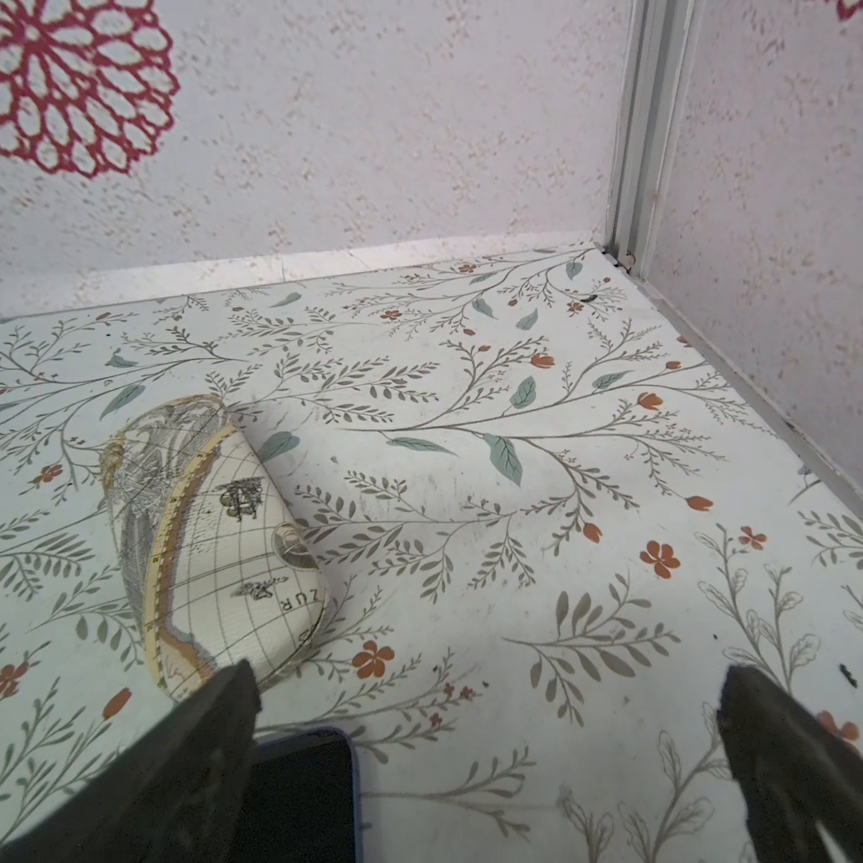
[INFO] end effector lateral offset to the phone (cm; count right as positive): -6.2
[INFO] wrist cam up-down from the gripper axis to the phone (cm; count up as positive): -8.3
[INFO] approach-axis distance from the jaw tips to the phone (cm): 2.2
